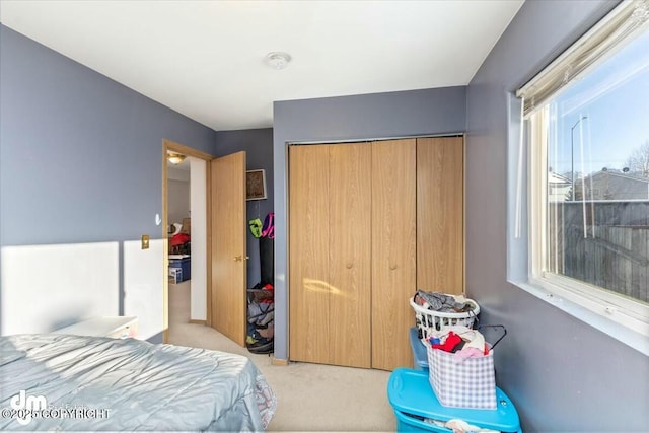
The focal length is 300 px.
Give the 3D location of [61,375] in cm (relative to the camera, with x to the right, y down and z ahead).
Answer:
(-102, 62, 114)

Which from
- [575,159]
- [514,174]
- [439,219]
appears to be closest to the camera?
[575,159]

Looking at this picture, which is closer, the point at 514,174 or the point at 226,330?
the point at 514,174

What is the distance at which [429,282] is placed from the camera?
2.45 m

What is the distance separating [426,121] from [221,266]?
8.51 ft

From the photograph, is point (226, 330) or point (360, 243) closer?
point (360, 243)

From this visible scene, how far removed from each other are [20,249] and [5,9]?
48.9 inches

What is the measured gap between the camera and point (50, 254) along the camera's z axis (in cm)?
180

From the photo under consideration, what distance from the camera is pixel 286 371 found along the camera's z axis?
8.40ft

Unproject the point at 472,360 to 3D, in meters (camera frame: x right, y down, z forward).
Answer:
(0.69, 0.67, 1.38)

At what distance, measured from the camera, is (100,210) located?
216 cm

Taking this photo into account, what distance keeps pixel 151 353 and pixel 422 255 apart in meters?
1.97

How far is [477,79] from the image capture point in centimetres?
211

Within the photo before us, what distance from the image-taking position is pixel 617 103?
38.0 inches

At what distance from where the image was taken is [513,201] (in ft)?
4.99

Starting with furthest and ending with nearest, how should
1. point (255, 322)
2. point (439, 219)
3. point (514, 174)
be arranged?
point (255, 322), point (439, 219), point (514, 174)

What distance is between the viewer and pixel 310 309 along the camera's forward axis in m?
2.67

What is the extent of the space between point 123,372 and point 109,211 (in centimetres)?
148

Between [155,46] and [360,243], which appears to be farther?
[360,243]

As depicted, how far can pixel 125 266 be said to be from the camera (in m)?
2.37

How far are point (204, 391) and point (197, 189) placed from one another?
9.79 feet

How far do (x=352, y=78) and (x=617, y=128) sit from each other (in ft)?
5.48

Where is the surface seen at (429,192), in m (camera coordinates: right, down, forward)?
(0.87, -0.20, 2.44)
